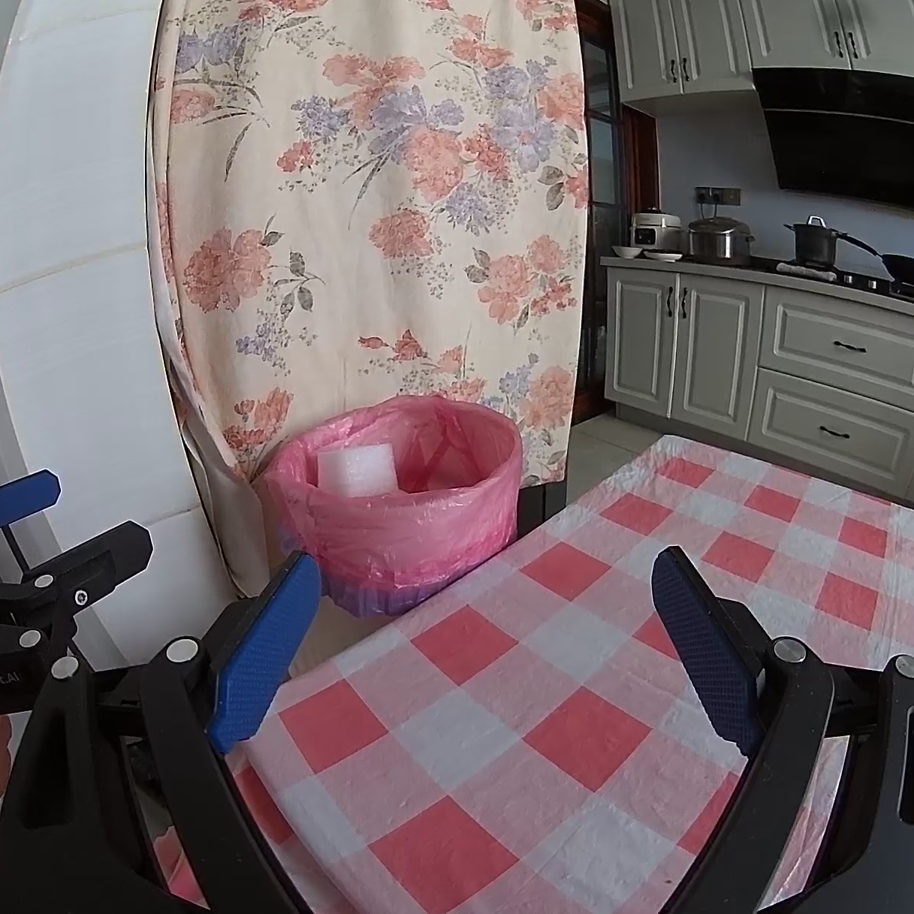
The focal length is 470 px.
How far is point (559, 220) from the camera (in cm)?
73.7
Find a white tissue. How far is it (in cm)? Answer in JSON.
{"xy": [348, 471], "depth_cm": 44.4}
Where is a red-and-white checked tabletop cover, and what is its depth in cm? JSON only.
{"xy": [519, 746], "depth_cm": 22.7}
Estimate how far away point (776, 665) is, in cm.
6.4
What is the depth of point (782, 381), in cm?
150.2
